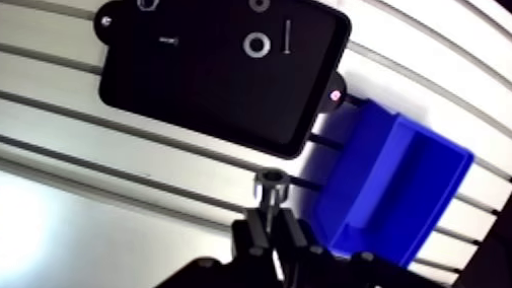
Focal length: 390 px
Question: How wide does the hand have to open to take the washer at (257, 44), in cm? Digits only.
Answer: 2.4

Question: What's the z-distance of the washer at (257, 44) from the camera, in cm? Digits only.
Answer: 33.0

